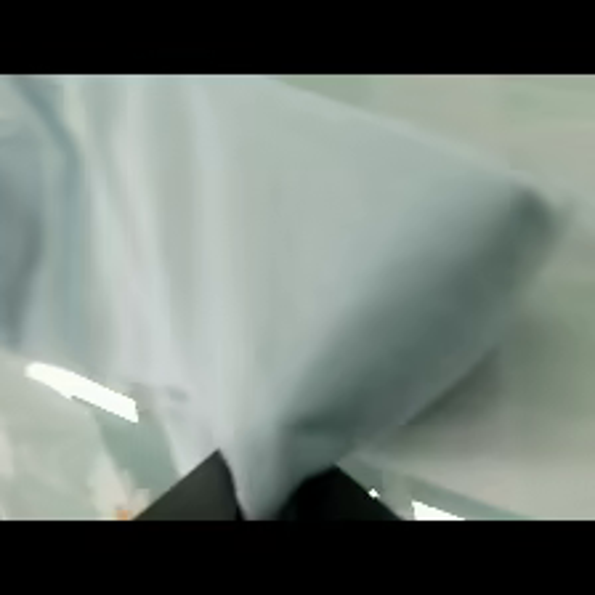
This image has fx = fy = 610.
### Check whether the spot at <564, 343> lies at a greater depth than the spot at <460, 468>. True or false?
False.

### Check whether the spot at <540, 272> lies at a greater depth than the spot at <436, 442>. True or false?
False.

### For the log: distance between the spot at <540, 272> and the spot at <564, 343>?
~21 millimeters.

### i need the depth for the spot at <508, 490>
~201 millimeters.

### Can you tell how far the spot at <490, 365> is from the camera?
~193 millimeters.

